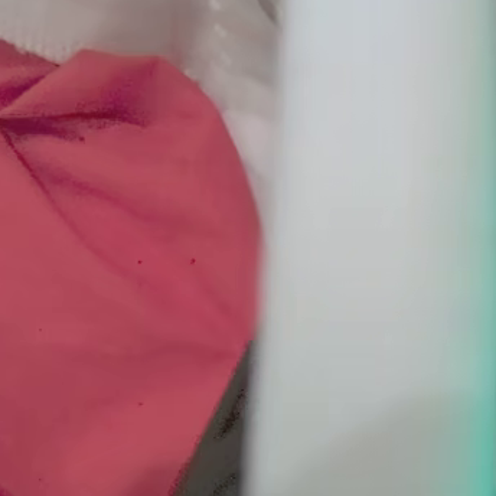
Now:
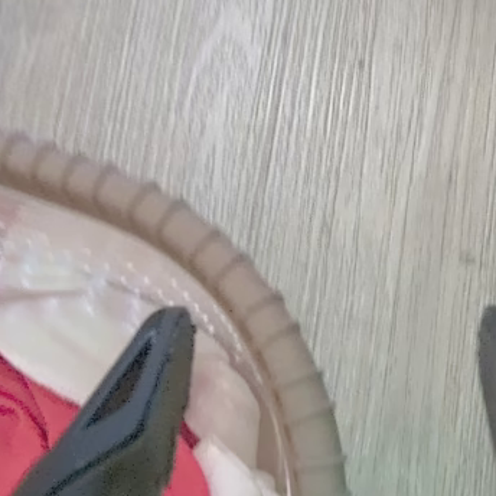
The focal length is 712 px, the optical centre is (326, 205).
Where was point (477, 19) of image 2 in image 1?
out of view
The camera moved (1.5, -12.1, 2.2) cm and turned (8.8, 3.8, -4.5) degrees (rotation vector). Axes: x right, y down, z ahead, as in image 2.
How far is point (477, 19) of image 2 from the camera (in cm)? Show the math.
Match in image 1: out of view, so can't triangulate
Estimated depth: about 29.4 cm
